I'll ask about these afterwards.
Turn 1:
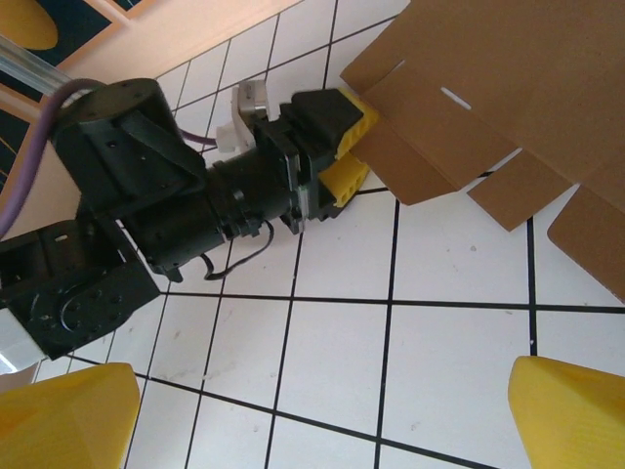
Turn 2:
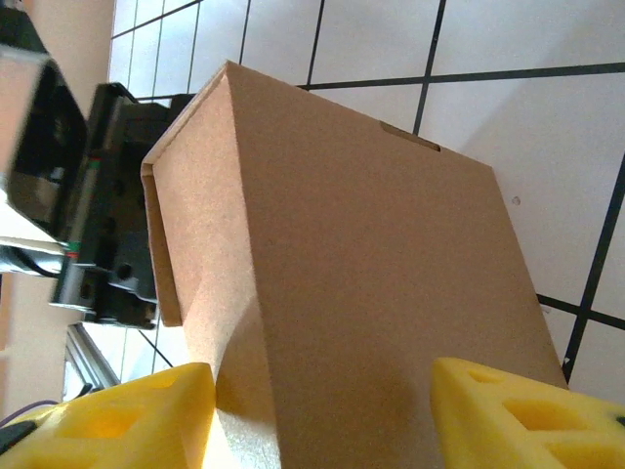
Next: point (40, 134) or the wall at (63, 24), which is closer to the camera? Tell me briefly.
Point (40, 134) is the nearer one.
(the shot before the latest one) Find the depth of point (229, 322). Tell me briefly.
The depth is 40.0 cm.
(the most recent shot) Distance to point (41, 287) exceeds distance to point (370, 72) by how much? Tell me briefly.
47.7 cm more distance.
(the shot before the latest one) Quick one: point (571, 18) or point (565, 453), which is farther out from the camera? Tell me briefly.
Farther: point (571, 18)
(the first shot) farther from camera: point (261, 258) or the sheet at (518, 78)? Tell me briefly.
I'd go with point (261, 258).
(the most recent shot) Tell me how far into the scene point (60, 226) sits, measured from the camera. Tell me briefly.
Close to 15.0 cm.
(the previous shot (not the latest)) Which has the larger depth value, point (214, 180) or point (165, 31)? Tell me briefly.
I'd go with point (165, 31).
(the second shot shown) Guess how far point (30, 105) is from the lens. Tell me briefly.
10.0 cm, roughly.
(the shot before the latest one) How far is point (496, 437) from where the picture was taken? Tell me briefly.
That's 23.6 cm.
